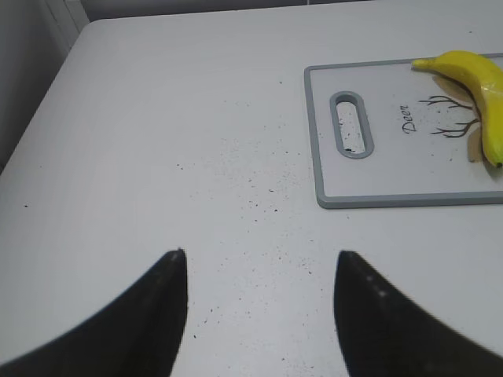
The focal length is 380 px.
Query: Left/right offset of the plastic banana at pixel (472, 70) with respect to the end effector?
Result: Right 24.5 centimeters.
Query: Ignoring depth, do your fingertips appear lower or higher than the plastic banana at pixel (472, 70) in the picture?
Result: Lower.
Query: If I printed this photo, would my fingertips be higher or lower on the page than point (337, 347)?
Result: Higher.
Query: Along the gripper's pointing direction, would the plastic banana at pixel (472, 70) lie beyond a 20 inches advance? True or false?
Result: False.
